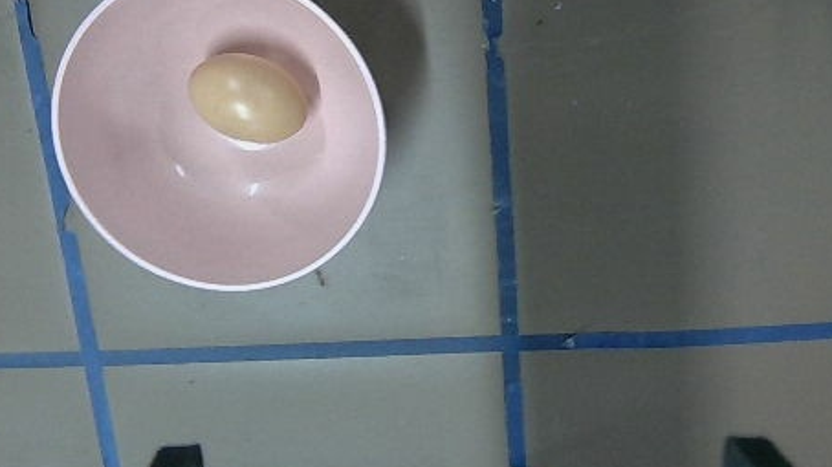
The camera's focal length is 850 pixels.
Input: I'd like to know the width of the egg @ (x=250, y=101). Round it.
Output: 6 cm
